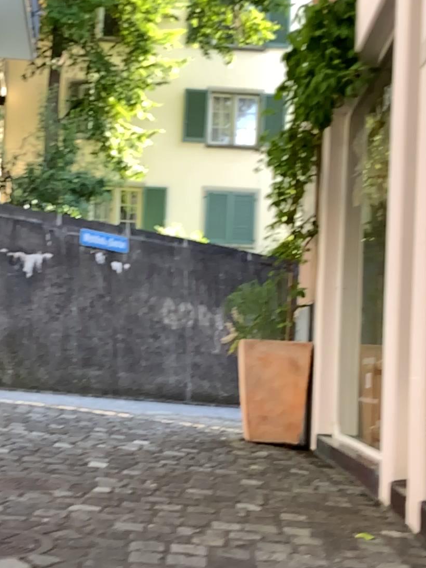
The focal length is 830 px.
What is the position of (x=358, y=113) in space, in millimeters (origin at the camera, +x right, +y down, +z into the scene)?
(833, -977, 4864)

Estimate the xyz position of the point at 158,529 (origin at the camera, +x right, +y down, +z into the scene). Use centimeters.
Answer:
(-15, 69, 231)

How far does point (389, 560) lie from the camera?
2.14 meters

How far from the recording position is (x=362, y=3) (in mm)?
3889

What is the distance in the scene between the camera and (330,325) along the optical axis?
16.4ft

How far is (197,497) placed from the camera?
280cm

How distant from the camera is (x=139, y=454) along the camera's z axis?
3.65 metres

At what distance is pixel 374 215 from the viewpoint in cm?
499

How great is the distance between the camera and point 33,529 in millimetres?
2205

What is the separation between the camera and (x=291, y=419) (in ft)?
16.3

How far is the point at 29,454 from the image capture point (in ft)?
11.3
